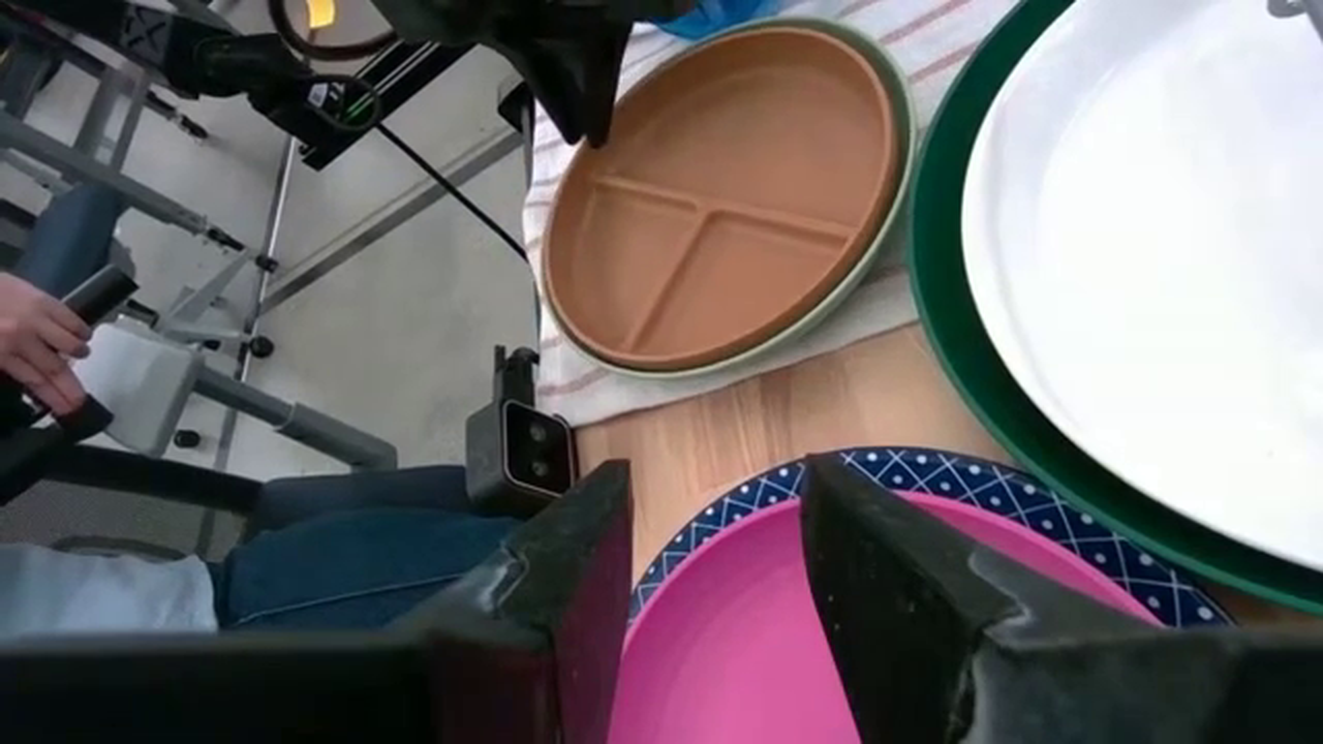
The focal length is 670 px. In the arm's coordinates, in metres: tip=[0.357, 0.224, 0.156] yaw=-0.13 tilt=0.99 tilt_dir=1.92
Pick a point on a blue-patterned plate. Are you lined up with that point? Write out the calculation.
Blue-patterned plate: pixel (714, 528)
Where the gripper would land, going straight down: (947, 594)
Offset right in the picture ≈ -0.081 m
Offset up in the picture ≈ 0.032 m
Picture right, in the arm's axes = (cos(yaw), sin(yaw)) = (cos(-0.13), sin(-0.13)) = (0.992, -0.130)
Picture up, in the arm's axes = (-sin(yaw), cos(yaw)) = (0.130, 0.992)
Move = offset right × picture right + offset up × picture up = -0.081 × (0.992, -0.130) + 0.032 × (0.130, 0.992) = (-0.076, 0.042) m
Goal = tip + move = (0.357, 0.224) + (-0.076, 0.042) = (0.281, 0.266) m
Distance to move = √((-0.076)² + 0.042²) = 0.087 m
Lined up (within 0.02 m)? 0.087 ≥ 0.02, so no
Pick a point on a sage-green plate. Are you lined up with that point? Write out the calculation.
Sage-green plate: pixel (904, 164)
Where the gripper would land, going straight down: (947, 594)
Offset right in the picture ≈ 0.016 m, after correcting for the viewing angle (in raw pixels, the point is left of the landing spot)
Offset up in the picture ≈ 0.162 m
Picture right, in the arm's axes = (cos(yaw), sin(yaw)) = (cos(-0.13), sin(-0.13)) = (0.992, -0.130)
Picture up, in the arm's axes = (-sin(yaw), cos(yaw)) = (0.130, 0.992)
Move = offset right × picture right + offset up × picture up = 0.016 × (0.992, -0.130) + 0.162 × (0.130, 0.992) = (0.037, 0.159) m
Goal = tip + move = (0.357, 0.224) + (0.037, 0.159) = (0.394, 0.383) m
Distance to move = √(0.037² + 0.159²) = 0.163 m
Lined up (within 0.02 m)? 0.163 ≥ 0.02, so no
